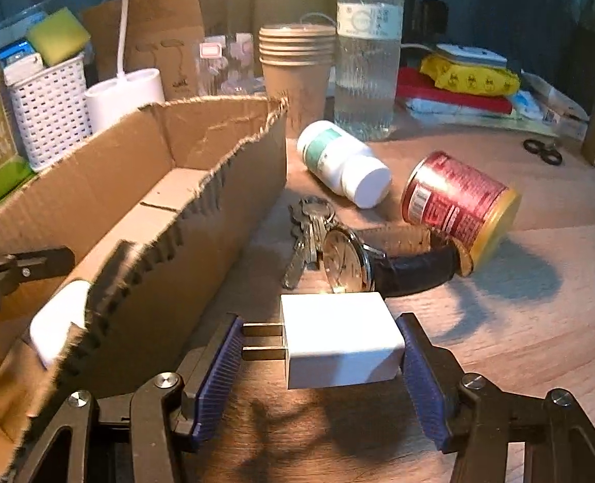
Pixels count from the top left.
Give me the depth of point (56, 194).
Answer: 163 millimeters, roughly.
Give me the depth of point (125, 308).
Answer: 92 millimeters, roughly.
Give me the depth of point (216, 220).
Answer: 143 millimeters, roughly.
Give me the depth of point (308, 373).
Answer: 100 millimeters, roughly.
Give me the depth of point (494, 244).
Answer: 159 millimeters, roughly.
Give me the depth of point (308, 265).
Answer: 189 millimeters, roughly.
